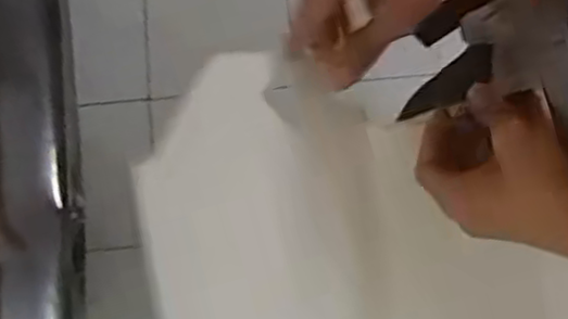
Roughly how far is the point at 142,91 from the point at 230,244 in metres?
0.997

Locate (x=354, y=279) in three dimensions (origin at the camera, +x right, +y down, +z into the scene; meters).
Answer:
(0.057, 0.097, 0.597)

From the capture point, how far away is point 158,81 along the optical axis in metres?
1.563

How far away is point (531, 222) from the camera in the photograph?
44.3 centimetres

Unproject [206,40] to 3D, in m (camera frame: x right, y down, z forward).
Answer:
(-0.164, -0.255, 1.624)

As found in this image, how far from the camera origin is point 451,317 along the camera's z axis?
0.564m

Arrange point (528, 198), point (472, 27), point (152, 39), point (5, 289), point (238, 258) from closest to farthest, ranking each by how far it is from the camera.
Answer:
point (528, 198), point (472, 27), point (238, 258), point (5, 289), point (152, 39)

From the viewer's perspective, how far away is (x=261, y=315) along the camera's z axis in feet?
1.943

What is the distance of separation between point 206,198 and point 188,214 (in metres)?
0.020

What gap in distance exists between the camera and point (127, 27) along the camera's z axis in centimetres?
159.7

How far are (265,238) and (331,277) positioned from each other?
0.211 feet

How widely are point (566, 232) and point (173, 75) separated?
1.233 metres

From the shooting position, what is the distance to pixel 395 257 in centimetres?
59.9

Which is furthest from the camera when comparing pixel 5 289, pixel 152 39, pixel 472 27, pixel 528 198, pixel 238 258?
pixel 152 39

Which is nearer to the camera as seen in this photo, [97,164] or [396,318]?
[396,318]

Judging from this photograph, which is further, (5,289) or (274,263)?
(5,289)

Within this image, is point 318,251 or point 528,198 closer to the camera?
point 528,198

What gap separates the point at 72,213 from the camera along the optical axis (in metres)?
1.439

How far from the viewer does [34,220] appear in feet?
4.645

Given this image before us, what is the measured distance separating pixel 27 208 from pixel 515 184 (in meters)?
1.146

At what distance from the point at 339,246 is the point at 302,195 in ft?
0.177

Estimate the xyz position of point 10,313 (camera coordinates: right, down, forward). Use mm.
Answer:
(-501, 283, 1384)

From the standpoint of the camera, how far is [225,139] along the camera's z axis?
0.638 metres
